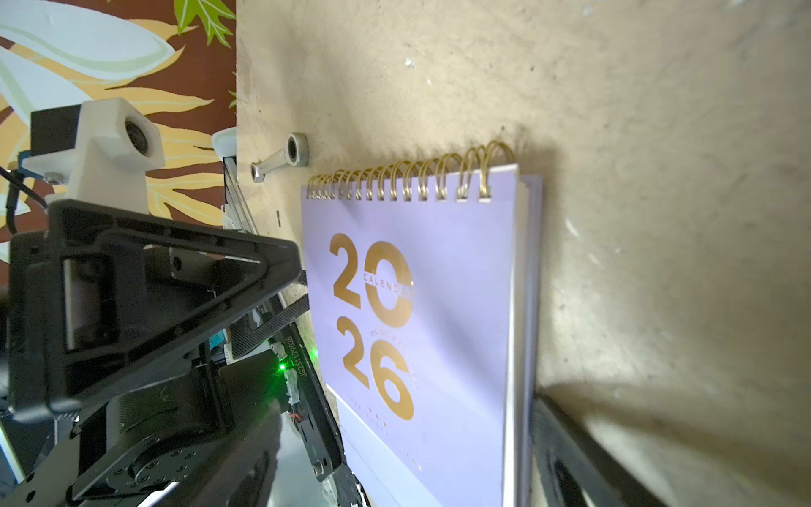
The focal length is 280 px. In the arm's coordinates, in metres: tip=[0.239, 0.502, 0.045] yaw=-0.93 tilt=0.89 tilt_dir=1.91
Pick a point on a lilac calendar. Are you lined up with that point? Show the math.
Lilac calendar: pixel (421, 317)
Going straight down, the gripper lands at: (448, 386)
Gap right in the picture ≈ -0.015 m
Gap up in the picture ≈ 0.022 m
Picture right, in the arm's axes = (cos(yaw), sin(yaw)) = (cos(-0.93), sin(-0.93)) = (0.598, -0.802)
Picture up, in the arm's axes = (-sin(yaw), cos(yaw)) = (0.802, 0.598)
Move = gap right × picture right + gap up × picture up = -0.015 × (0.598, -0.802) + 0.022 × (0.802, 0.598) = (0.009, 0.025) m
Target = tip + move = (0.239, 0.502) + (0.009, 0.025) = (0.248, 0.527) m
Length of the move = √(0.009² + 0.025²) = 0.027 m
Lined up (within 0.02 m)? 0.027 ≥ 0.02, so no
